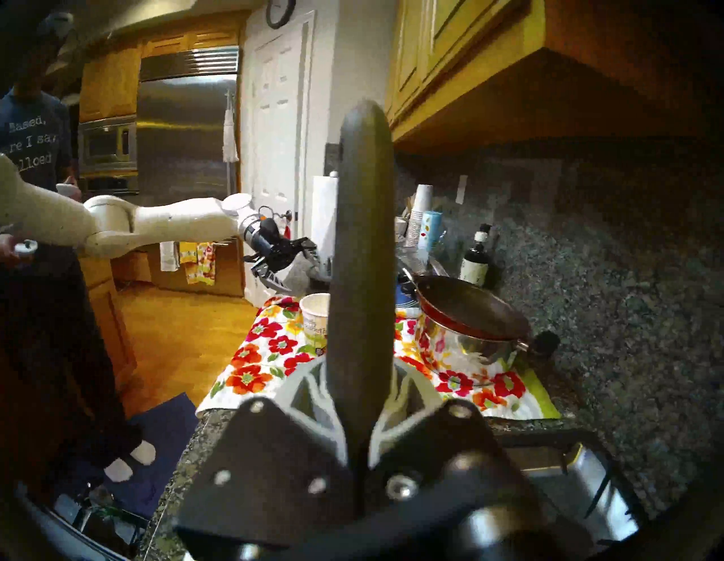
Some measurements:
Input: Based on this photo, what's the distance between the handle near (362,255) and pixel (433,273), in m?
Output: approx 0.723 m
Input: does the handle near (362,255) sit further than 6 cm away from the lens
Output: yes
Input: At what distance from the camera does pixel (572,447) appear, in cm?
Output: Roughly 32.0 cm.
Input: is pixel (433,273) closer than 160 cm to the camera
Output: yes
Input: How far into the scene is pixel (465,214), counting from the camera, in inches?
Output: 40.3 in or so.
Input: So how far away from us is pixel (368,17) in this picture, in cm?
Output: I'd say 120.8 cm.
